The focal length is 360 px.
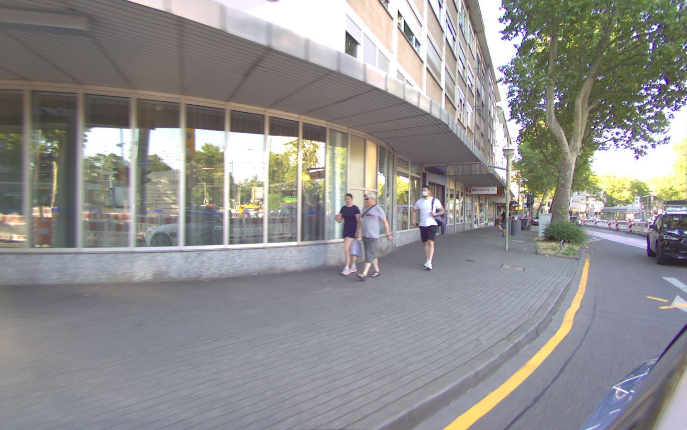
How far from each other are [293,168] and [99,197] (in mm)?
3451

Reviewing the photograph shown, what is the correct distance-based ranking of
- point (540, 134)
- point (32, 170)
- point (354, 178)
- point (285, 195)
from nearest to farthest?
point (32, 170)
point (285, 195)
point (354, 178)
point (540, 134)

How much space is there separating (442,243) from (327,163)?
22.5 feet

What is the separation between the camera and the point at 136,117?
5.84 m

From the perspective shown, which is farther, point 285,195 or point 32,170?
point 285,195

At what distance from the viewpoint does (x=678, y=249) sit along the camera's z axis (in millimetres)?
10477

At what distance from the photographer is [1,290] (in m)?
5.07

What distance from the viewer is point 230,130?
6725 mm

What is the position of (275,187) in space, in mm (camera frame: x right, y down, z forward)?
(-1284, -462, 7166)

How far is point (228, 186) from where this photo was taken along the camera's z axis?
264 inches

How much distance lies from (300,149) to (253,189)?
1188mm

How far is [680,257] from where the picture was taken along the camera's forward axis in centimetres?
1054

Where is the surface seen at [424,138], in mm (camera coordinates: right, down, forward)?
(2311, -1881, 9578)

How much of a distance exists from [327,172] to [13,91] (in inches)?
215

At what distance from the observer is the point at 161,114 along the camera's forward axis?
6206 mm

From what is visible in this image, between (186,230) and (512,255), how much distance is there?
9.96 m

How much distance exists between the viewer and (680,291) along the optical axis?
22.9 feet

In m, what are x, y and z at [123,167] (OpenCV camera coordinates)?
(-3.65, -0.71, 6.00)

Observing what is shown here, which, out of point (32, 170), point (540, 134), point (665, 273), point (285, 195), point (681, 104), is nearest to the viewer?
point (32, 170)

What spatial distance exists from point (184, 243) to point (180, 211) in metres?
0.68

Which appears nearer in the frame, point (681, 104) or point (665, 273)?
point (665, 273)

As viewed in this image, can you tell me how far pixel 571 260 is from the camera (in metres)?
11.3

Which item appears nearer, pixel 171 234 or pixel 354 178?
pixel 171 234
